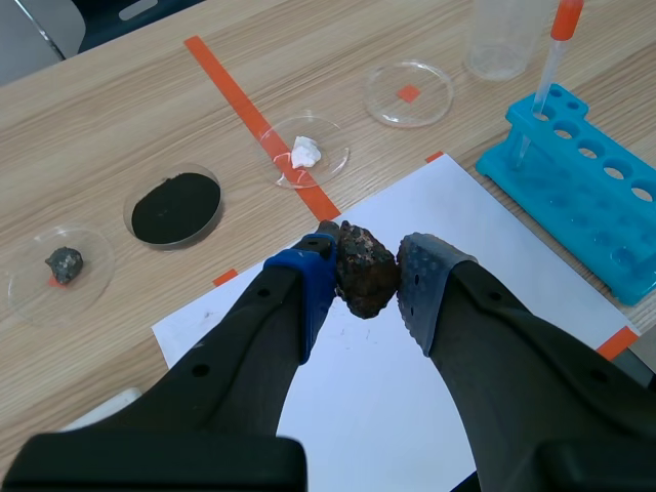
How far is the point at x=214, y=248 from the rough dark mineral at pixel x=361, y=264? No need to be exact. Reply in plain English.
The estimated distance from the rough dark mineral at pixel x=361, y=264 to the point at x=214, y=248 is 9 inches.
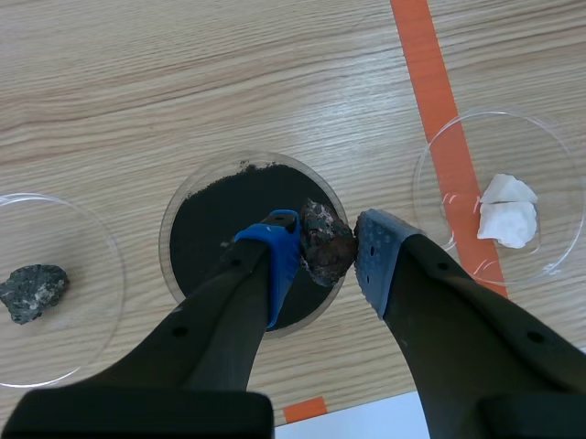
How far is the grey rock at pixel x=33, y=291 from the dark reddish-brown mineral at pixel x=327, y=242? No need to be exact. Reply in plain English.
The estimated distance from the dark reddish-brown mineral at pixel x=327, y=242 to the grey rock at pixel x=33, y=291 is 5 inches.
